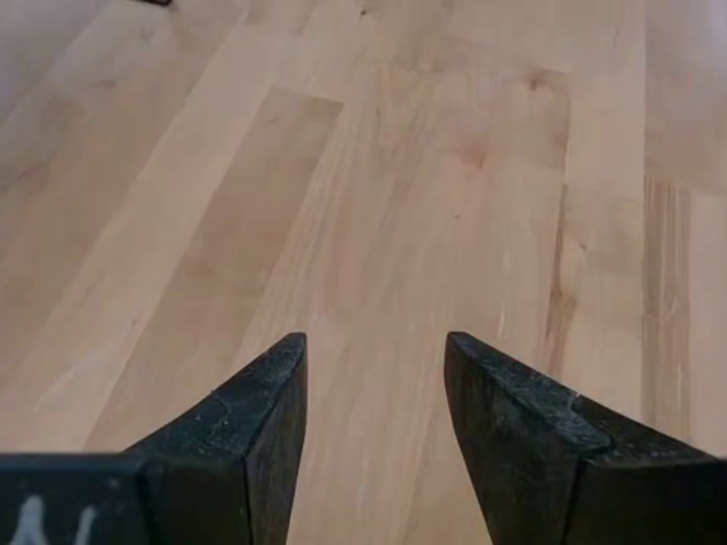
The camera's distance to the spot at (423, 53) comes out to 336 mm.
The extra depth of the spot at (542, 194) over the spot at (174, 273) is 44 mm.
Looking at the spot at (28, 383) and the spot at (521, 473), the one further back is the spot at (28, 383).
